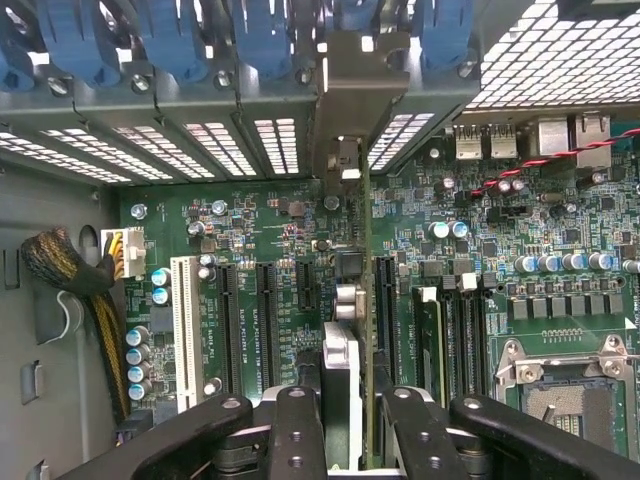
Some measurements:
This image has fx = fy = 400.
Depth check: is the spot at pixel 200,42 in front of the spot at pixel 580,289 from the camera's point of view? Return a boolean.

True

what is distance between the spot at pixel 200,42 and the spot at pixel 580,289
(Unit: millimetres)

The distance is about 219 mm.

Could you work out the distance between the spot at pixel 450,187 and the spot at pixel 391,303, in millimetres?

It comes to 67 mm.

Say how far the spot at pixel 232,251 is from the spot at pixel 92,349. (Unit: millimetres)

Roughly 81 mm.

How far is the spot at pixel 92,349 from me, looking through this camera, in millimetres?

186 mm from the camera.

If I'm looking through this camera, how far away is the spot at pixel 232,251, in millimetres?

206 mm.

Can you tell how far the spot at pixel 450,187 is from the camera, in millimetres?

Roughly 201 mm.

Please tell me the depth of the spot at pixel 391,303 as seen from the camera. (Unit: millimetres)

Maybe 203 mm.

